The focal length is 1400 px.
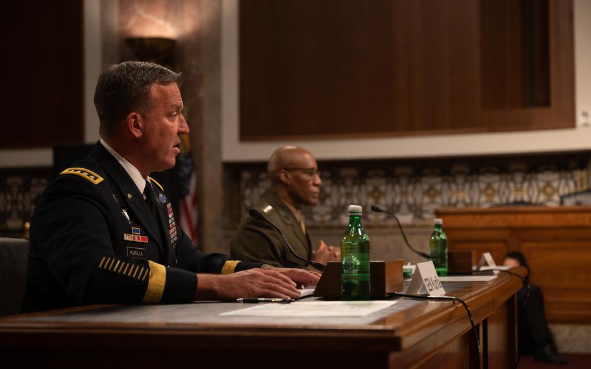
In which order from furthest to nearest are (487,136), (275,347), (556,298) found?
(487,136)
(556,298)
(275,347)

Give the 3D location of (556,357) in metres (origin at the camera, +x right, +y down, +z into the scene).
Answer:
(1.73, 1.15, 9.24)

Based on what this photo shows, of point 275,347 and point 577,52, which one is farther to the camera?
point 577,52

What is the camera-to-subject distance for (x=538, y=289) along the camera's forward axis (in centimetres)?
970

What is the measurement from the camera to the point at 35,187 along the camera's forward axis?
14095mm

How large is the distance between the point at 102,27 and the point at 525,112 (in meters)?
4.29

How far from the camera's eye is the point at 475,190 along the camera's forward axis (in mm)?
12425

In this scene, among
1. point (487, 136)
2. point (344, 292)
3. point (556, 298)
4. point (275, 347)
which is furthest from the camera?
point (487, 136)

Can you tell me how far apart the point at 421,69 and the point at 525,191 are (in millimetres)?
1398

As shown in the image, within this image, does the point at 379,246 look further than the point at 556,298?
Yes

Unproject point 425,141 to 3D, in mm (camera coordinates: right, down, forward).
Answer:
(1117, -367, 12040)

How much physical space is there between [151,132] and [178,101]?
0.54 ft

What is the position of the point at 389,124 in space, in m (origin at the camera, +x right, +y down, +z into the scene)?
(0.83, -0.53, 12.29)

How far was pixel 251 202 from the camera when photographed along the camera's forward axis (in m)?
13.2

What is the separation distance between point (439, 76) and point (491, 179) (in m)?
1.07

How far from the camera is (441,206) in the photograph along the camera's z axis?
12490 mm

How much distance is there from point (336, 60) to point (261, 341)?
10387mm

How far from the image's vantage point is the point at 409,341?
89.0 inches

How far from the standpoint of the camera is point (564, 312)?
9.96 m

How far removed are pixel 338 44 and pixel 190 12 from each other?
157 centimetres

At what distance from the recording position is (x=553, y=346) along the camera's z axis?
953 cm

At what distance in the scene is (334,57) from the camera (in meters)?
12.6
